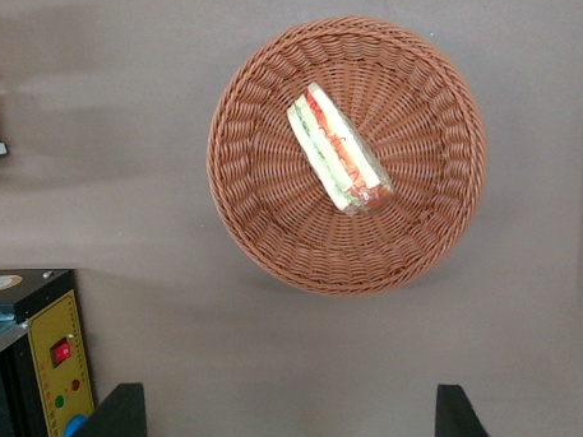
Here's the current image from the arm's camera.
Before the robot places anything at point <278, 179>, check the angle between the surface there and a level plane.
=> around 2 degrees
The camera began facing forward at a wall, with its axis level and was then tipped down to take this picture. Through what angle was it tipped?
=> around 75 degrees
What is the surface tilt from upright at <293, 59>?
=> around 29 degrees
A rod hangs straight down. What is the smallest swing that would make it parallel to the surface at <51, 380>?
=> around 0 degrees
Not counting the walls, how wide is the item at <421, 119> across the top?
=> around 27.4 centimetres
